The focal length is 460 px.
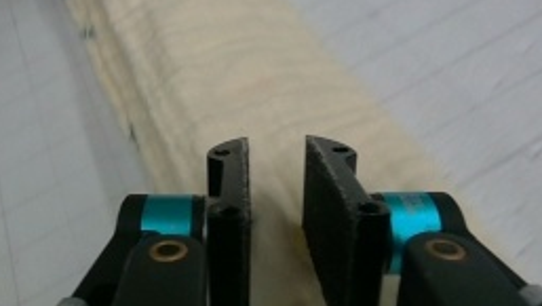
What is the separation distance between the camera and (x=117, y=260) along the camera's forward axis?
7.2 centimetres

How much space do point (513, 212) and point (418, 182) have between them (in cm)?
2.7

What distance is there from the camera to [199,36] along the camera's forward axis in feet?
0.629

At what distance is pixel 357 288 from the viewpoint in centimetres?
8.1

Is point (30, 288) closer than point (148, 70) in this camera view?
Yes

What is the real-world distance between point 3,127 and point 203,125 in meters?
0.100

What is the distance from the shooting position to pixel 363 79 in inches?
6.94

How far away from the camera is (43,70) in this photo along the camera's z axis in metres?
0.212

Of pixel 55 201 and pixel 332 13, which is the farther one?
pixel 332 13

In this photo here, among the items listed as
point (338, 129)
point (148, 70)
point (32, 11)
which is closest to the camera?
point (338, 129)

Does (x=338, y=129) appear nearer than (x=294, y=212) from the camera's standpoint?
No

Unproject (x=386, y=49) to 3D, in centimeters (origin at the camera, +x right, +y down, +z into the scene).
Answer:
(4.4, -4.0, 18.2)

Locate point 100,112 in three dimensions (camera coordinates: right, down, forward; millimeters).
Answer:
(-73, -17, 190)

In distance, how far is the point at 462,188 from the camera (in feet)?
0.482

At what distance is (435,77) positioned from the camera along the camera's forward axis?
0.171 metres

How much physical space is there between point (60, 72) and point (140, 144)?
0.224ft

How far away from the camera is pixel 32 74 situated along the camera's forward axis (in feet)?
0.694

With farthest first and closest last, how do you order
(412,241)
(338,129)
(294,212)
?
(338,129) > (294,212) > (412,241)

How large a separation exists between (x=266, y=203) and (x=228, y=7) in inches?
4.18

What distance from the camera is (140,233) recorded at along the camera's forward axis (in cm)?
7.8

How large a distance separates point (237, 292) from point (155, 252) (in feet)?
0.061

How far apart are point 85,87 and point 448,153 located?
15.1 cm

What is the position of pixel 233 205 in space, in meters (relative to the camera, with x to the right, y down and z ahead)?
(-0.007, 0.009, 0.081)
